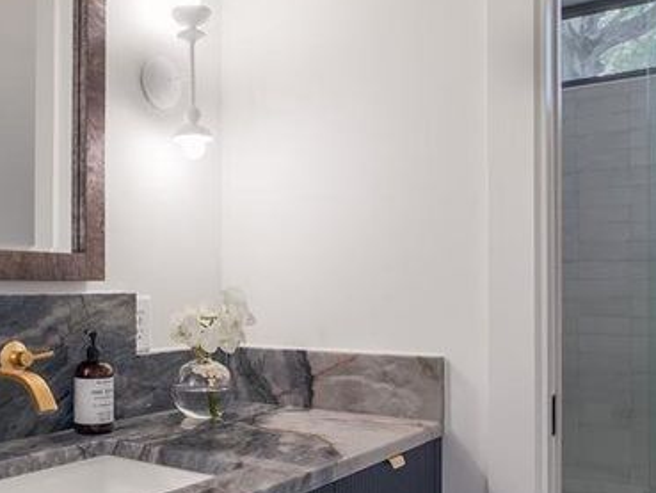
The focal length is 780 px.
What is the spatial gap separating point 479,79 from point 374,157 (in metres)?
0.27

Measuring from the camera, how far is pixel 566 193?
2.92 m

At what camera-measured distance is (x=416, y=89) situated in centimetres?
174

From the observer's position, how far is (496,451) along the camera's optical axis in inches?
61.6

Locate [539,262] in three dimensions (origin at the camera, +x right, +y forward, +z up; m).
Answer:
(0.40, 1.55, -0.04)

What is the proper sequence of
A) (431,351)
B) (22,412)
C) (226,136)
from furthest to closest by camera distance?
(226,136) → (431,351) → (22,412)

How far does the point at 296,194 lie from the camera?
1.87 metres

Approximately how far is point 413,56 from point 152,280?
75 cm

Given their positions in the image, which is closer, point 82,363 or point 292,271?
point 82,363

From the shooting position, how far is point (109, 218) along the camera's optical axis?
65.0 inches

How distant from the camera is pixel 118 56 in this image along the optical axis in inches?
67.6

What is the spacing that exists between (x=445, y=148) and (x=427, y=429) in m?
0.58

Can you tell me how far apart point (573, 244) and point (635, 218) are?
0.70 feet

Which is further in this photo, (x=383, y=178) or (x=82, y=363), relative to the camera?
(x=383, y=178)

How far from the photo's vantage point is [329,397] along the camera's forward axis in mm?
1748

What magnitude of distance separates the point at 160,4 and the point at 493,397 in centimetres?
114

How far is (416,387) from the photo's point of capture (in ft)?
5.38

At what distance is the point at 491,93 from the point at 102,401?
0.98 metres

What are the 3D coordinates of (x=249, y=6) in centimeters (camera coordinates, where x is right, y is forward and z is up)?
(-20, 198, 58)

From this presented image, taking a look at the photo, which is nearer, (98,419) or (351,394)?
(98,419)

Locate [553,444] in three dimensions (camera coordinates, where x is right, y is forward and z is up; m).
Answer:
(0.44, 1.55, -0.39)

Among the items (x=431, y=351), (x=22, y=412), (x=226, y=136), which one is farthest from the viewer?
(x=226, y=136)

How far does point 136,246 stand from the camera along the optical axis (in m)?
1.71
